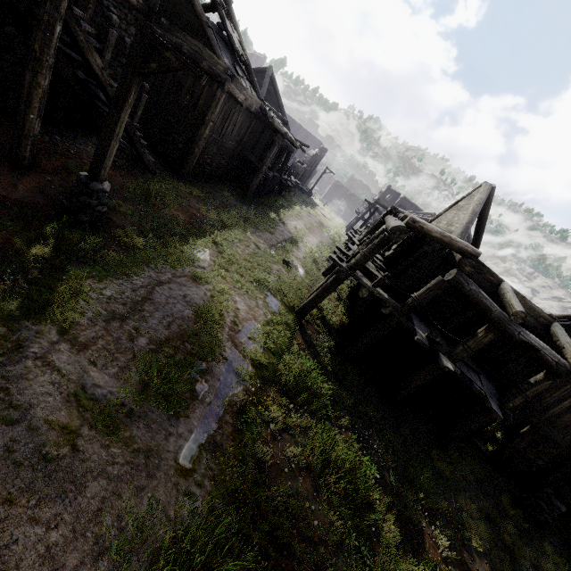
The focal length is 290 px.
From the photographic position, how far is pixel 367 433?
825 centimetres

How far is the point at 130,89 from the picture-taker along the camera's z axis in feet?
20.2

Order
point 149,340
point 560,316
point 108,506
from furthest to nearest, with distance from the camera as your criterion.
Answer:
point 560,316 > point 149,340 > point 108,506

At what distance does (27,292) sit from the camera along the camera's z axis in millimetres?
5051

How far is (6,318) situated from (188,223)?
7.75m

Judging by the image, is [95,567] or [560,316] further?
[560,316]

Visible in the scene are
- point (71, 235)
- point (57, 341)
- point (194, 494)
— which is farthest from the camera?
point (71, 235)

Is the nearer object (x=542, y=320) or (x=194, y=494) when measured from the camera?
(x=194, y=494)

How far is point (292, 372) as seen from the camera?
27.2 ft

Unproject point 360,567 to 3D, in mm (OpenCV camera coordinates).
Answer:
(1338, 5011, 5066)

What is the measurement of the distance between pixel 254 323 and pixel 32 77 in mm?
8034

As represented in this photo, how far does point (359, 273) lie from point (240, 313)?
532 centimetres

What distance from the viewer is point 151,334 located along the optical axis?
592cm

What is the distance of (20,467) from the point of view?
3.25 m

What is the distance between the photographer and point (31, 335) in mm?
4414

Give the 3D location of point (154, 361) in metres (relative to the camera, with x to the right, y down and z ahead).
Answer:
(-2.30, 1.34, 5.03)

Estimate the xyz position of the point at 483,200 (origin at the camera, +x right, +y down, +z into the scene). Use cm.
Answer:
(904, -390, 1305)

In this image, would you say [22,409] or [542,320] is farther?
[542,320]

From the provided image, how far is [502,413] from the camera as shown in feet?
31.7

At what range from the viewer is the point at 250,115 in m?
17.5

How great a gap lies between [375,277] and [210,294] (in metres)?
7.04

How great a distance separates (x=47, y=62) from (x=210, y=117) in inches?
312

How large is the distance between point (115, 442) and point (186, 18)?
17084 mm
